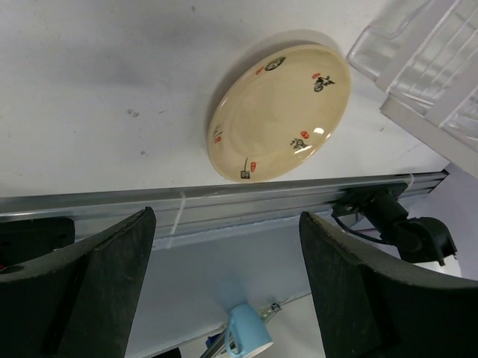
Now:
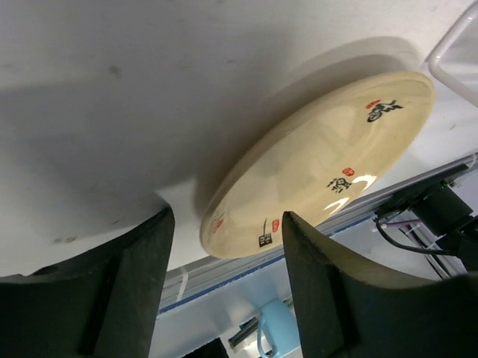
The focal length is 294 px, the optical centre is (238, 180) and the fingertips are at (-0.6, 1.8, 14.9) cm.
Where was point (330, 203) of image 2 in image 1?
[292, 159]
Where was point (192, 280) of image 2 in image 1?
[186, 211]
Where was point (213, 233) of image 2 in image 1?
[214, 144]
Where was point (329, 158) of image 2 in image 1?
[293, 116]
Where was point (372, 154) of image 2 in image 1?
[319, 122]
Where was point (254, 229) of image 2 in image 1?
[239, 161]
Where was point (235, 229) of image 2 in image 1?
[228, 154]
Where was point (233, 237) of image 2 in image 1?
[226, 160]
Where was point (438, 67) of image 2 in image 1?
[353, 61]
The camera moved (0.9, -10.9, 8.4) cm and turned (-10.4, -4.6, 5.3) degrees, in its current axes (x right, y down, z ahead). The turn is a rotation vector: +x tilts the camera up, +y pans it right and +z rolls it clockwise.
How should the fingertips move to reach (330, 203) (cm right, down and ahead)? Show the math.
Same point in image 1: (292, 159)
Lens distortion: small
Without the rotation = (292, 159) rotated by (10.4, 4.6, -5.3) degrees = (314, 97)
Parallax in y = 97 - 203 = -106 px
Pixels from centre = 97 - 180 = -83 px
Depth = (focal length * move down - pixels from centre * move ahead) / parallax = (294 * (-10.9) - (-83) * 8.4) / (-106) = (-3204.6 - (-697.2)) / (-106) = -2507.4 / (-106) = 23.7 cm
Right of the camera = (x - centre x) * depth / focal length = (330 - 238) * 23.7 / 294 = 7.4 cm
Down from the camera = (y - centre y) * depth / focal length = (203 - 180) * 23.7 / 294 = 1.9 cm
Offset = (right, down, depth) - fingertips = (7.4, 1.9, 23.7) - (-0.6, 1.8, 14.9) = (8.0, 0.1, 8.8) cm
Between the fingers? no
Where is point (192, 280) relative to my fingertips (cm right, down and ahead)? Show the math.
Same point in image 1: (186, 211)
Lens distortion: small
Without the rotation = (186, 211) rotated by (10.4, 4.6, -5.3) degrees = (211, 161)
Parallax in y = 161 - 280 = -119 px
Pixels from centre = 161 - 180 = -19 px
Depth = (focal length * move down - pixels from centre * move ahead) / parallax = (294 * (-10.9) - (-19) * 8.4) / (-119) = (-3204.6 - (-159.6)) / (-119) = -3045 / (-119) = 25.6 cm
Right of the camera = (x - centre x) * depth / focal length = (192 - 238) * 25.6 / 294 = -4.0 cm
Down from the camera = (y - centre y) * depth / focal length = (280 - 180) * 25.6 / 294 = 8.7 cm
Offset = (right, down, depth) - fingertips = (-4.0, 8.7, 25.6) - (-0.6, 1.8, 14.9) = (-3.4, 6.9, 10.7) cm
Between the fingers? no
